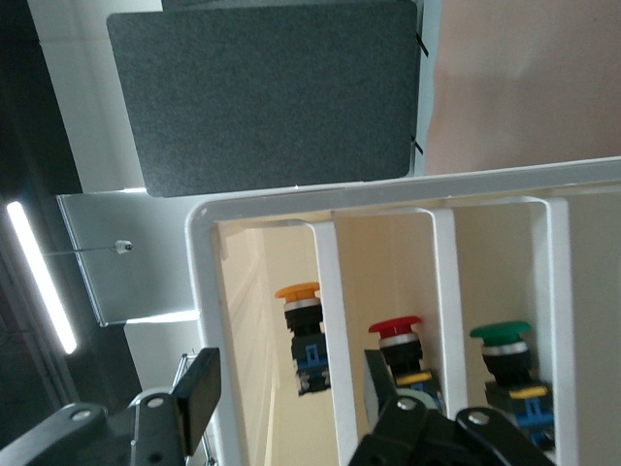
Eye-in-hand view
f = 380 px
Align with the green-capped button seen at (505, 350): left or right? It's right for the green-capped button seen at (505, 350).
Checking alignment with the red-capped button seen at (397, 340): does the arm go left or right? Right, judging by the image.
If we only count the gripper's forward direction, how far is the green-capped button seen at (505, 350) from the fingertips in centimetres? Around 8 cm forward.
